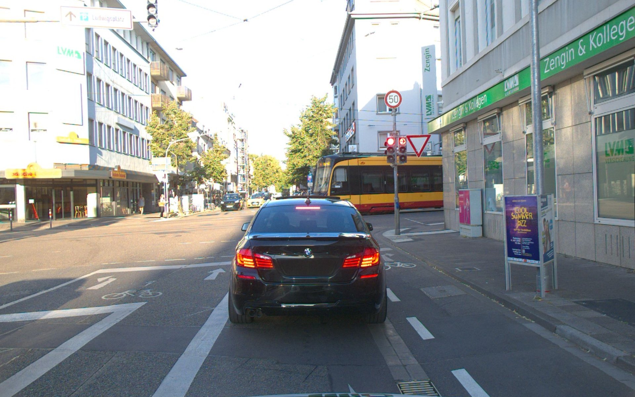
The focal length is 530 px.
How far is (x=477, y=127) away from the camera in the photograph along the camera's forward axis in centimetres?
1553

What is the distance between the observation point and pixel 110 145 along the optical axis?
1624 inches

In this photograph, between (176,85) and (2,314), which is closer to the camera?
(2,314)

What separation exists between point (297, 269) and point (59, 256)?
10.9 metres

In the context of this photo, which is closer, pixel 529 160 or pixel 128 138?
pixel 529 160

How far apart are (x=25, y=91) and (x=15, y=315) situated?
3138 cm

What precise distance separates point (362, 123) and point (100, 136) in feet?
69.8

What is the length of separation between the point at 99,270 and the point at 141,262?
1230mm

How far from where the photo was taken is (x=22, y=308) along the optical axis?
24.3 feet

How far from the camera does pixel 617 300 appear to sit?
252 inches

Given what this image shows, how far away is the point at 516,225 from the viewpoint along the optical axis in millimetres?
7323

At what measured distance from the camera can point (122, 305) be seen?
7532 mm

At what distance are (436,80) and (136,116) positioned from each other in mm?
36072

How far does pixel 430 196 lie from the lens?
1299 inches

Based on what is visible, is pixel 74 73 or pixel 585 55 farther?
pixel 74 73

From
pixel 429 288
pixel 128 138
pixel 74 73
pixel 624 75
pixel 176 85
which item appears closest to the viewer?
pixel 429 288

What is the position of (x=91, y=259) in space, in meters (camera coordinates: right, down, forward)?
(-5.79, 1.52, 13.35)

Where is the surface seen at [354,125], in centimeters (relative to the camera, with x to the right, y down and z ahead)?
(290, -618, 4953)

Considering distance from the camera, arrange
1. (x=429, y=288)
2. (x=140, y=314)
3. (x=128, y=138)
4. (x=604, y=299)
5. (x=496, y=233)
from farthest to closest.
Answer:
(x=128, y=138), (x=496, y=233), (x=429, y=288), (x=140, y=314), (x=604, y=299)

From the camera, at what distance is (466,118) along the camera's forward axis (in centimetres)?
1554

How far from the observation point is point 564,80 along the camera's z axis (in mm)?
10430

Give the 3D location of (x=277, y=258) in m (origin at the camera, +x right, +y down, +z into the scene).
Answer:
(-0.47, 0.63, 5.58)

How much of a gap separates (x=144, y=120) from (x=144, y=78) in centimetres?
383
